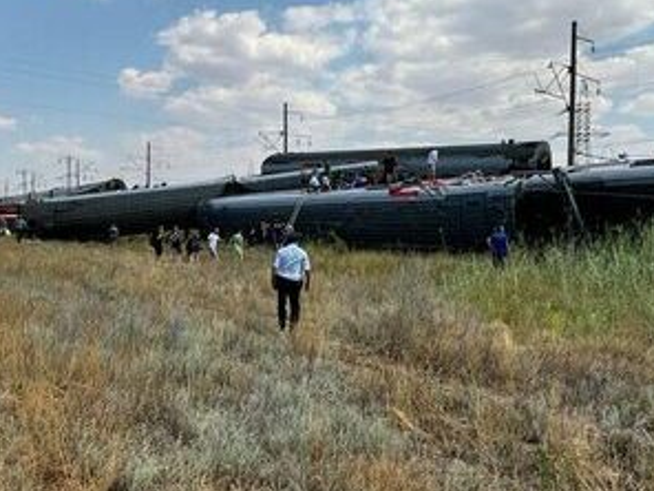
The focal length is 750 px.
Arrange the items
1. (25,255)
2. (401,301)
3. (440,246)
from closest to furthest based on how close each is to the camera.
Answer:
(401,301)
(440,246)
(25,255)

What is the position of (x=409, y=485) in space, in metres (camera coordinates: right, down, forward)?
(0.51, 1.46, 4.53)

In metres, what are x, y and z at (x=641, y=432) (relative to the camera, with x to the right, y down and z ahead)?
(2.62, 1.55, 6.13)

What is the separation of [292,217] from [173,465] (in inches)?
1009

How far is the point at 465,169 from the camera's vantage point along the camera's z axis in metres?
35.8

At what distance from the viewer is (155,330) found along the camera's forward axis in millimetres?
10908

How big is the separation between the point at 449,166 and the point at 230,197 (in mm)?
11125

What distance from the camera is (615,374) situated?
812cm

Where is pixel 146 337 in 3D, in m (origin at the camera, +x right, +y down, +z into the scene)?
(-2.46, 1.27, 10.33)

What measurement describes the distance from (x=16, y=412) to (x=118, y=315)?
247 inches

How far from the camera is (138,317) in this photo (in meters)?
12.2

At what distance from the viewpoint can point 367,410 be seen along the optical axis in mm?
6965

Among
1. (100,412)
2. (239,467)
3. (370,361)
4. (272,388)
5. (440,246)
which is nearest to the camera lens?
(239,467)

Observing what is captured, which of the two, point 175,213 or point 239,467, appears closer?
point 239,467

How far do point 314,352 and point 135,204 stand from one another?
3665 centimetres

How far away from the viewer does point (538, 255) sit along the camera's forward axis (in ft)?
67.8

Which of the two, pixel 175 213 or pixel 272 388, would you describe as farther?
pixel 175 213

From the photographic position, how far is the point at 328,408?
262 inches

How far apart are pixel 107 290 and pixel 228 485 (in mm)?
13201

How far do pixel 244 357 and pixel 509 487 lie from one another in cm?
524

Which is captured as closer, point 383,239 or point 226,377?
point 226,377

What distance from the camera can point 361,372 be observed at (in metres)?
8.91

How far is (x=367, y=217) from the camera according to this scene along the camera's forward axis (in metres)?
28.3
